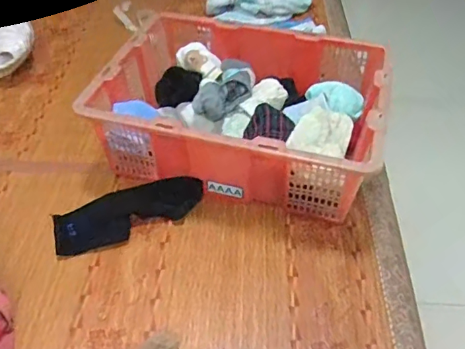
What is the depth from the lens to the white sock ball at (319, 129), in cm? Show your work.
Edges: (295, 126), (349, 141)
Real size parallel to the image plane ≈ 9.3 cm
Size in pixels = √((349 - 295)² + (141 - 126)²) = 56 px
Focal length ≈ 480 px
Distance from the camera = focal length × real size / size in pixels = 480 × 9.3 / 56 = 79.7 cm
